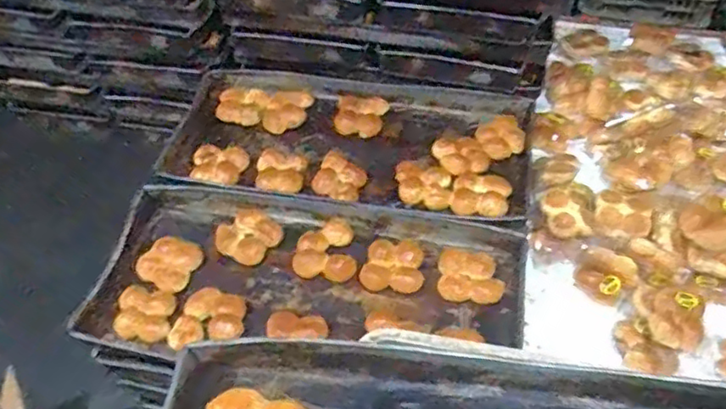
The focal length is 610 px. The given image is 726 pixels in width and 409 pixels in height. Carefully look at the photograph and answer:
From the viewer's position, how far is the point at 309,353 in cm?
72.8

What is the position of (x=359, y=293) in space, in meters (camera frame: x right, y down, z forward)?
(-0.007, 0.171, 1.185)

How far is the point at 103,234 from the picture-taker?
201.8cm

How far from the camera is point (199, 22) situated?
158.6 cm

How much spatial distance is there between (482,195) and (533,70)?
1.122 feet

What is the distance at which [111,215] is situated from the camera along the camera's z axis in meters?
1.984

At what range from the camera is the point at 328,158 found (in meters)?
1.390

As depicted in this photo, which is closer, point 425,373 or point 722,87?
point 425,373

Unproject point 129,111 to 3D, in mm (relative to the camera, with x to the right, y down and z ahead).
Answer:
(-703, -279, 1847)

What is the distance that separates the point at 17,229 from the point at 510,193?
5.152ft

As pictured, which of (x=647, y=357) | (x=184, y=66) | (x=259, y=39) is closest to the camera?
(x=647, y=357)

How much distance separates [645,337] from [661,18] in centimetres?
130.8

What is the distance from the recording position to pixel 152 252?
1.259m

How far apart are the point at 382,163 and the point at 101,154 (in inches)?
40.68

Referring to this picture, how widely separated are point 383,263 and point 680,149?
0.735m

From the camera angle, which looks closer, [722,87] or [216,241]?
[216,241]

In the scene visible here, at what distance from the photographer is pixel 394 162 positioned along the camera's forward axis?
1.374 metres

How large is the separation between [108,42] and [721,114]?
62.68 inches

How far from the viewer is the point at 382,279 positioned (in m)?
1.193

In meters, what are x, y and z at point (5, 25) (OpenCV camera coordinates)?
(-0.987, -0.493, 1.695)

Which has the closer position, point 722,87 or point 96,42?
point 722,87

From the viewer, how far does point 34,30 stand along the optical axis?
1.699 meters

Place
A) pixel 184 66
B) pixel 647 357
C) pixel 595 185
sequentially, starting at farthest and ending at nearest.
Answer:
pixel 184 66 > pixel 595 185 > pixel 647 357
